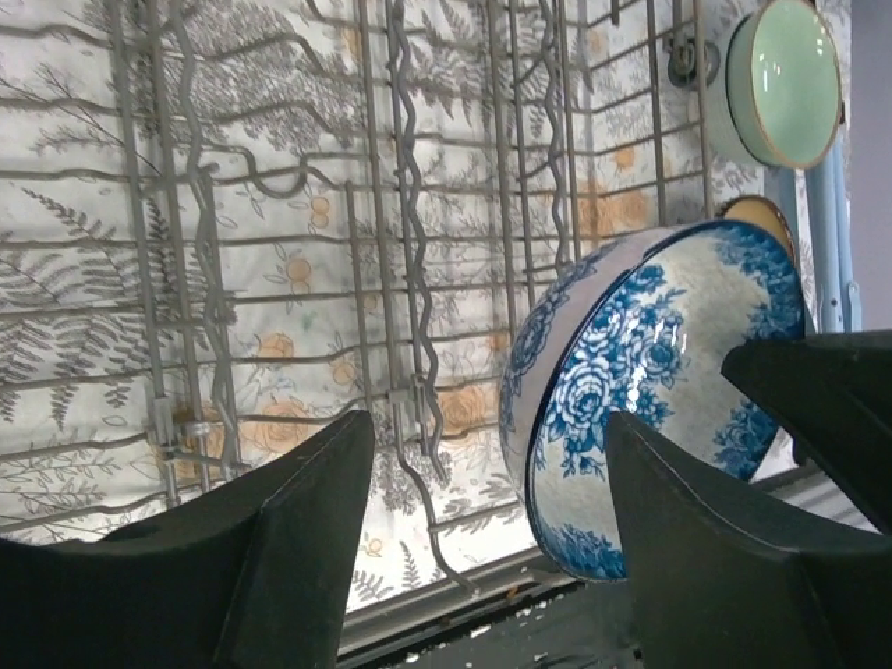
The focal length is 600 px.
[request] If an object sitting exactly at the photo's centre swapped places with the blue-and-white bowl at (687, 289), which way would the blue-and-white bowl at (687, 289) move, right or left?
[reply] Left.
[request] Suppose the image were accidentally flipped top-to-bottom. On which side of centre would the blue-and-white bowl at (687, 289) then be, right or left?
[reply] Right.
